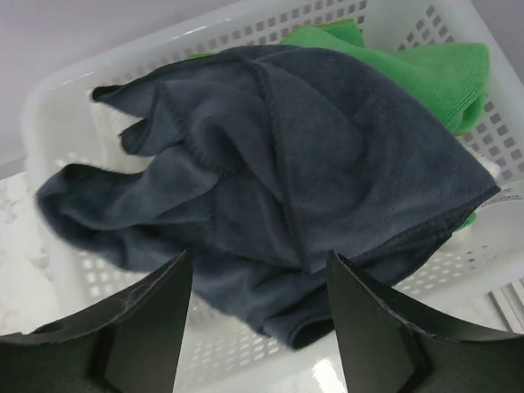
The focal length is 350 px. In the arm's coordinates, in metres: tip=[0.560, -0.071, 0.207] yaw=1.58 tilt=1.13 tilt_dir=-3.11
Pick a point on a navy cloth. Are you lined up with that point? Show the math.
Navy cloth: pixel (294, 155)
Where the gripper would land if it went straight down: (265, 281)
Offset right in the picture ≈ 0.020 m
Offset up in the picture ≈ 0.069 m
Picture right, in the arm's axes = (cos(yaw), sin(yaw)) = (cos(1.58), sin(1.58)) = (-0.009, 1.000)
Picture up, in the arm's axes = (-sin(yaw), cos(yaw)) = (-1.000, -0.009)
Move = offset right × picture right + offset up × picture up = 0.020 × (-0.009, 1.000) + 0.069 × (-1.000, -0.009) = (-0.069, 0.019) m
New position = tip + move = (0.560, -0.071) + (-0.069, 0.019) = (0.491, -0.052) m
Distance to move = √((-0.069)² + 0.019²) = 0.072 m
Lined up (within 0.02 m)? 0.072 ≥ 0.02, so no
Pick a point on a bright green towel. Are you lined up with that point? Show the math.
Bright green towel: pixel (445, 75)
Where the gripper would land if it went straight down: (265, 281)
Offset right in the picture ≈ 0.126 m
Offset up in the picture ≈ 0.135 m
Picture right, in the arm's axes = (cos(yaw), sin(yaw)) = (cos(1.58), sin(1.58)) = (-0.009, 1.000)
Picture up, in the arm's axes = (-sin(yaw), cos(yaw)) = (-1.000, -0.009)
Move = offset right × picture right + offset up × picture up = 0.126 × (-0.009, 1.000) + 0.135 × (-1.000, -0.009) = (-0.136, 0.125) m
New position = tip + move = (0.560, -0.071) + (-0.136, 0.125) = (0.424, 0.054) m
Distance to move = √((-0.136)² + 0.125²) = 0.185 m
Lined up (within 0.02 m)? 0.185 ≥ 0.02, so no
